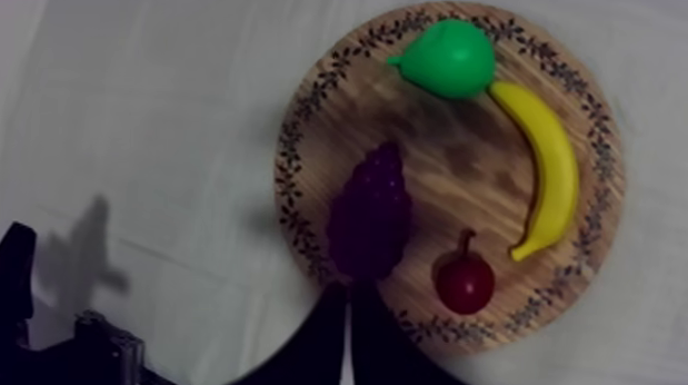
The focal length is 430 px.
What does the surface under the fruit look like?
A round wooden board with a leafy border
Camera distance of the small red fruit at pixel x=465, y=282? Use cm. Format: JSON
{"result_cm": 31}
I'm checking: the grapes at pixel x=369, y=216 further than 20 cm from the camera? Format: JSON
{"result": true}
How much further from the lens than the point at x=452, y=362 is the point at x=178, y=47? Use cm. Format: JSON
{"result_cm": 7}
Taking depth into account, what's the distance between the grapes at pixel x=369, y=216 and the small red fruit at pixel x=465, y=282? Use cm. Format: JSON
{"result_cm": 9}
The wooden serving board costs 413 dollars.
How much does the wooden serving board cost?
413 dollars
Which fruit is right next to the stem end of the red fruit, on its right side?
The banana
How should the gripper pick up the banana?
Grip it gently across the middle of its curve and lift it straight up.
